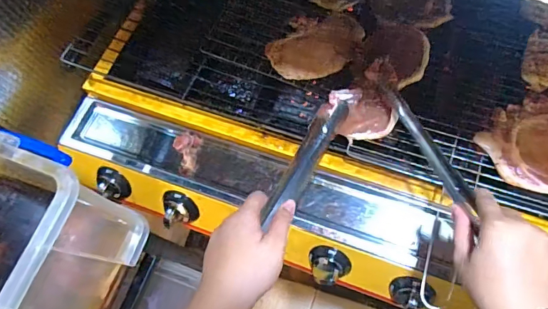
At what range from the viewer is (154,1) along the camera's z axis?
69.8 centimetres

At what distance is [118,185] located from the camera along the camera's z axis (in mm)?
673

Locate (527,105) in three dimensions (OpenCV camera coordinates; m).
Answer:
(0.327, -0.063, 0.522)

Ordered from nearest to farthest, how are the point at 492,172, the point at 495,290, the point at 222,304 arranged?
the point at 495,290
the point at 222,304
the point at 492,172

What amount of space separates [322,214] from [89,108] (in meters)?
0.402

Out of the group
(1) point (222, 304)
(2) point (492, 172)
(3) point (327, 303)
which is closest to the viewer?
(1) point (222, 304)

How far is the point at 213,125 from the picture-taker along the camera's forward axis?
0.630 m

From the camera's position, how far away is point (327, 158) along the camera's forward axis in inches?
23.47

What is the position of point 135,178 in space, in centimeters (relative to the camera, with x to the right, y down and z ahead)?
(-21.1, 3.5, 69.1)

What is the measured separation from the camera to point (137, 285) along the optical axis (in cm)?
70.8

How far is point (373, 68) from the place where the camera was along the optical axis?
560 millimetres

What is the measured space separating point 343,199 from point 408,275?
0.437ft

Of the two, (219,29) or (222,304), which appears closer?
(222,304)

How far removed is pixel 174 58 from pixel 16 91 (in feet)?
0.789

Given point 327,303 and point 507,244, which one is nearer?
point 507,244

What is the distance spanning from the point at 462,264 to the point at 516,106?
263 mm

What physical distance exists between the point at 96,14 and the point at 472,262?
626 mm

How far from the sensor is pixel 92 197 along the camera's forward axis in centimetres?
58.1

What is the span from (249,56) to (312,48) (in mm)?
105

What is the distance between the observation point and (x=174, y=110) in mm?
651

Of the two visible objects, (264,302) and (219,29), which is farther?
(264,302)

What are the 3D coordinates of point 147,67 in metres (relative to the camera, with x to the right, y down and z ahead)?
(-0.199, -0.140, 0.702)

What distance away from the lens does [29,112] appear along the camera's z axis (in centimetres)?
73.3
